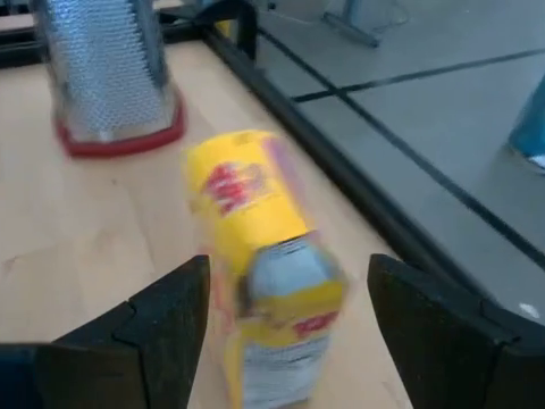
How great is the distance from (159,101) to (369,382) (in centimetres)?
27.1

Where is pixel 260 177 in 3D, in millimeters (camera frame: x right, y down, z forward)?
(-4, -9, 121)

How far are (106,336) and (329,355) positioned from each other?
18.4 centimetres

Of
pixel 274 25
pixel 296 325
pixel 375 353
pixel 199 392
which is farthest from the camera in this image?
pixel 274 25

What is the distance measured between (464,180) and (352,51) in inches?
55.62

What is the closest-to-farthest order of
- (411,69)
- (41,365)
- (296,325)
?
1. (41,365)
2. (296,325)
3. (411,69)

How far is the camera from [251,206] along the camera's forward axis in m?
0.11

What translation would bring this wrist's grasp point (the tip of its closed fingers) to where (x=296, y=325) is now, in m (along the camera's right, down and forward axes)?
(0.003, 0.015, -0.005)

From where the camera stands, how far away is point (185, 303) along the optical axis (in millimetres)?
78

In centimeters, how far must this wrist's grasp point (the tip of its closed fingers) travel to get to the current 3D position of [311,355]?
3.7

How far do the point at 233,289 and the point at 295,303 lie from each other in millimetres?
19

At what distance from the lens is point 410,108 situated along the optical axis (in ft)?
7.12

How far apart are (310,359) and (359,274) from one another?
0.14 meters

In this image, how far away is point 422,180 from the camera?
5.602 feet

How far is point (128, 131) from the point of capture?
32.1 cm

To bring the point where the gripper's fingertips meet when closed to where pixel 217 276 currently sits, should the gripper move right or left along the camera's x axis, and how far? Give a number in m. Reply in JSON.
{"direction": "left", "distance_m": 0.023}

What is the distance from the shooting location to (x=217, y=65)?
472mm

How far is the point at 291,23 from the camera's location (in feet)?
9.87

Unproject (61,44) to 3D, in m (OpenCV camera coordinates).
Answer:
(-0.155, -0.117, 0.259)

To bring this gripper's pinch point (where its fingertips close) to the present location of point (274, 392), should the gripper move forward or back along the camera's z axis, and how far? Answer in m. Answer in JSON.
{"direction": "forward", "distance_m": 0.041}

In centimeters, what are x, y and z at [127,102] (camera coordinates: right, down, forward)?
(-12.3, -8.6, 30.4)

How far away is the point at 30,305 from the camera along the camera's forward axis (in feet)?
0.72

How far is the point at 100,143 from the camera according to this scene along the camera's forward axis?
316 mm

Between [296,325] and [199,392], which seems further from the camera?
[199,392]

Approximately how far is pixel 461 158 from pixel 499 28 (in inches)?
82.44

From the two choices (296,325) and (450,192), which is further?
(450,192)

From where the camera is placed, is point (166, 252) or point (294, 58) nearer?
point (166, 252)
